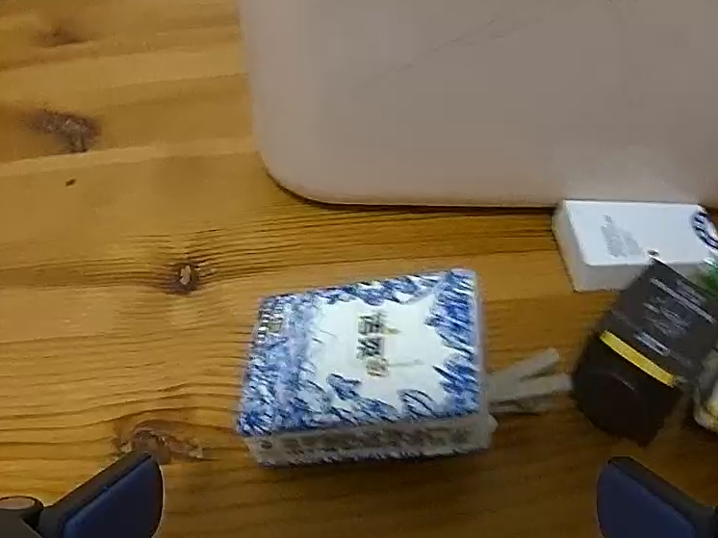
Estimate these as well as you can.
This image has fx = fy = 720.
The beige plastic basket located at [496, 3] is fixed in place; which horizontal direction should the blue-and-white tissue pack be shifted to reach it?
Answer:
Right.
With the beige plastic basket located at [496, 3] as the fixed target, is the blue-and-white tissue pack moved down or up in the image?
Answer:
Up.
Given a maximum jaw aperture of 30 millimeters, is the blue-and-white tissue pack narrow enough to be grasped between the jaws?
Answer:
No.
